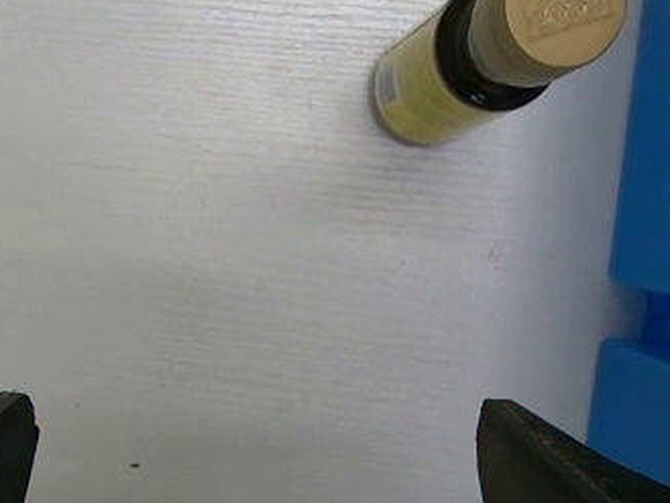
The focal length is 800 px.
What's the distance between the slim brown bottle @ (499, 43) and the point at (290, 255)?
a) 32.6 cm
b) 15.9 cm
b) 15.9 cm
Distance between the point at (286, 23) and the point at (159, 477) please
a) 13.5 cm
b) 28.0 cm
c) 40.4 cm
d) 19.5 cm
d) 19.5 cm
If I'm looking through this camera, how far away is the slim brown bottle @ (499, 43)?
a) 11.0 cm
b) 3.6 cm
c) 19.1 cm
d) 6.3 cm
c) 19.1 cm
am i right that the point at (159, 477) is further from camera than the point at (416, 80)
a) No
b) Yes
b) Yes
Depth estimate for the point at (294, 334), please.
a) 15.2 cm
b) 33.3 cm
b) 33.3 cm
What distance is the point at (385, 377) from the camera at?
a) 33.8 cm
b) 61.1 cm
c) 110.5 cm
a) 33.8 cm
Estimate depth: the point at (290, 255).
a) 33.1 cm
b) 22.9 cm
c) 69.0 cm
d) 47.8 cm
a) 33.1 cm
